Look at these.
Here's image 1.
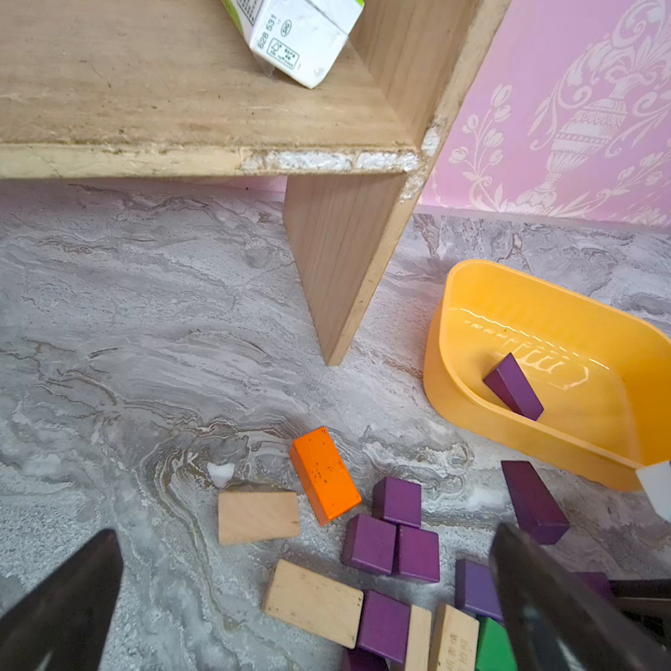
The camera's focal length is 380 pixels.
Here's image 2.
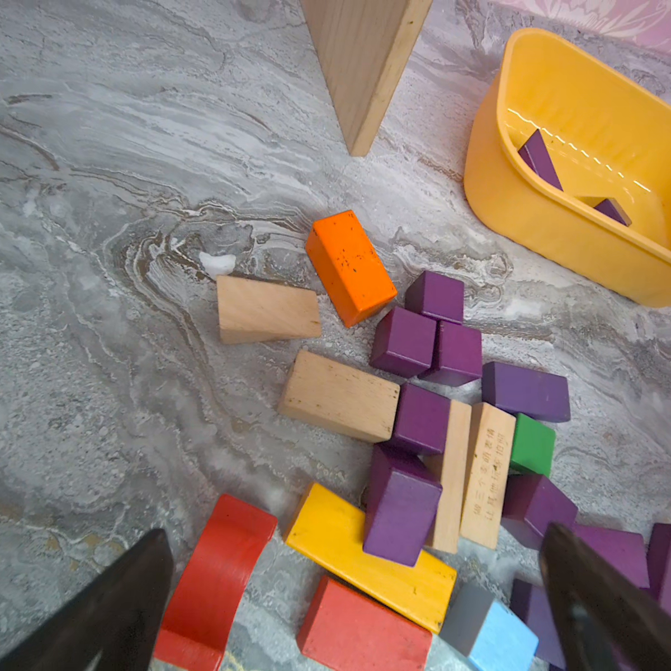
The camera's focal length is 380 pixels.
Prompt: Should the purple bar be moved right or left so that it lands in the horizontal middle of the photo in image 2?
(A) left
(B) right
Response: A

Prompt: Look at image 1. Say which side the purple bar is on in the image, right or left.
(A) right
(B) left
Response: A

